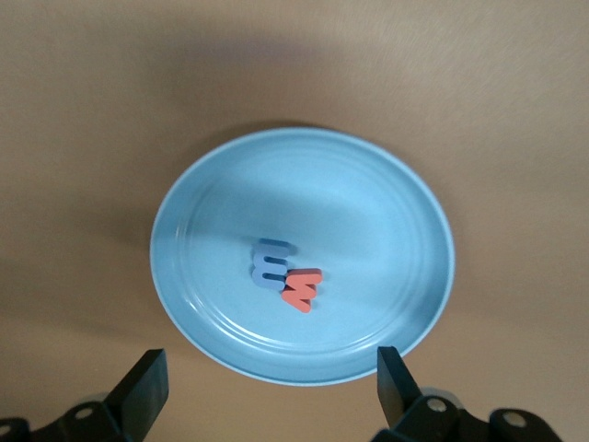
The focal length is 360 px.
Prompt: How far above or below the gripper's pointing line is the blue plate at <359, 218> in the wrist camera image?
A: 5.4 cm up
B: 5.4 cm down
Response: A: 5.4 cm up

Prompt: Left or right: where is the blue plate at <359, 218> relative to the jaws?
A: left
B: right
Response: B: right

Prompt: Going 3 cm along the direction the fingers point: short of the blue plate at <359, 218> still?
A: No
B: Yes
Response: B: Yes

